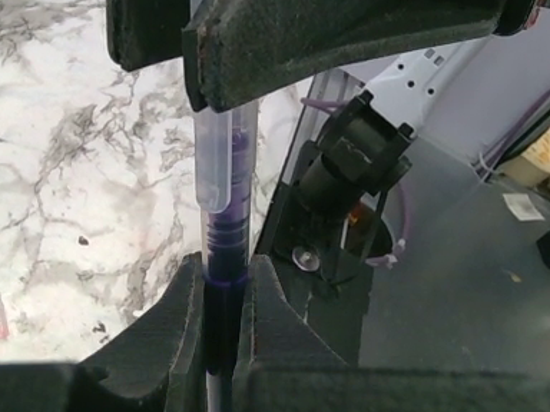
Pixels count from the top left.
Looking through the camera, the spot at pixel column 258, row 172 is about 620 mm away.
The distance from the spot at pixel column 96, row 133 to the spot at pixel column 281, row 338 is 493 mm.
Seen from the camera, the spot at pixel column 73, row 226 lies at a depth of 463 mm.
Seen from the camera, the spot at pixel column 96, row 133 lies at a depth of 542 mm.
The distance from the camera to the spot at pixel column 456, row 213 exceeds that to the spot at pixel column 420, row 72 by 269 mm.
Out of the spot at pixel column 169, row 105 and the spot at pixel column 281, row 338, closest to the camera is the spot at pixel column 281, row 338.
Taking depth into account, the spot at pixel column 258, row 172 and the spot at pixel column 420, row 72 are 209 mm apart.
